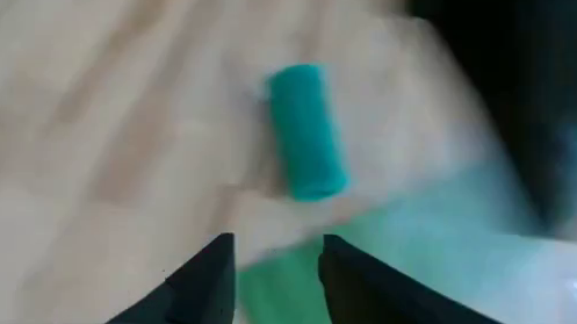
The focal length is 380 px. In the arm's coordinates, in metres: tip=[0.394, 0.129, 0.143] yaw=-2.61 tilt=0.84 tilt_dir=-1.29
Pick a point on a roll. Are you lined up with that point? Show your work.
Roll: at (307, 131)
Where the gripper would land if it went straight down: (199, 310)
Error right in the picture ≈ 0.069 m
Error up in the picture ≈ 0.127 m
Picture right, in the arm's axes = (cos(yaw), sin(yaw)) = (cos(-2.61), sin(-2.61)) = (-0.862, -0.507)
Picture up, in the arm's axes = (-sin(yaw), cos(yaw)) = (0.507, -0.862)
Move = error right · picture right + error up · picture up = 0.069 · (-0.862, -0.507) + 0.127 · (0.507, -0.862) = (0.005, -0.144) m
Target = tip + move = (0.394, 0.129) + (0.005, -0.144) = (0.399, -0.015) m
Distance to move = √(0.005² + (-0.144)²) = 0.144 m
Lined up (within 0.02 m)? 0.144 ≥ 0.02, so no
